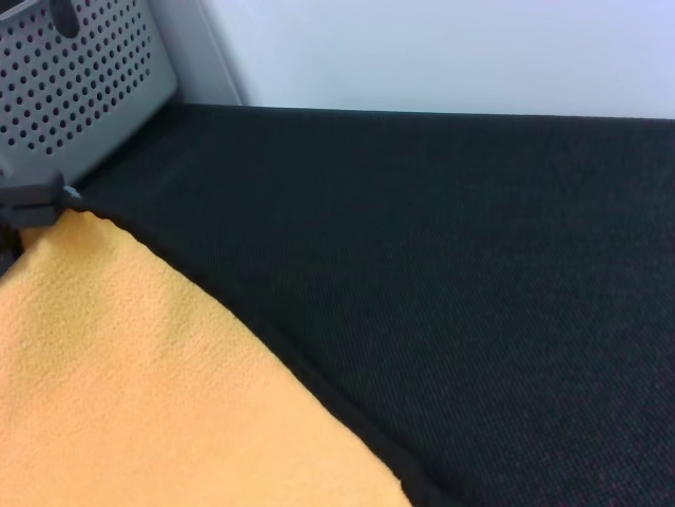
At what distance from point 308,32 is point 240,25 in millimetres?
71

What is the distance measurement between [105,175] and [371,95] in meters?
0.22

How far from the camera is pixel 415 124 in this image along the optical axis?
1.443 ft

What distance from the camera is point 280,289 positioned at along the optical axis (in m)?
0.34

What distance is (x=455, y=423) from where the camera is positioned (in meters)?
0.25

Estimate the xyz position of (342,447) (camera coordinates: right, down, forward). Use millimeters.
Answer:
(-1, 74, 248)

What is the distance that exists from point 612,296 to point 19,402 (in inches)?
10.60

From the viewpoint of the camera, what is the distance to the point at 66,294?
326mm

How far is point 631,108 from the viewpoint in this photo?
402 mm

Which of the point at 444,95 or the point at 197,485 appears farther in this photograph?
the point at 444,95

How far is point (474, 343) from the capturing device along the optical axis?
0.28m

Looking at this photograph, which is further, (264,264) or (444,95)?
(444,95)

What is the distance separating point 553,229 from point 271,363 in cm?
15.4

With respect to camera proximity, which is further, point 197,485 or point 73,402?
point 73,402

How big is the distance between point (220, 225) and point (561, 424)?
0.809 feet

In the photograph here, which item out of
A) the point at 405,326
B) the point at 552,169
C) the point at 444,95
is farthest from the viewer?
the point at 444,95

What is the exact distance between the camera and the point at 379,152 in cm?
42.7

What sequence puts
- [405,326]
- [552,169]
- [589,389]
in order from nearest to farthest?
[589,389] < [405,326] < [552,169]

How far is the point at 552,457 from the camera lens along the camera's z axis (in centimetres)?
22.5

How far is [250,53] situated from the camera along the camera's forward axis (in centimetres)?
55.7

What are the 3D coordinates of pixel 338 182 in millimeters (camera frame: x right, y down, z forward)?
(-4, -47, 412)

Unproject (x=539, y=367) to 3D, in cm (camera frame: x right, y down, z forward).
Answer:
(7.8, 4.5, 25.6)

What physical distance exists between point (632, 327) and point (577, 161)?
5.02 inches
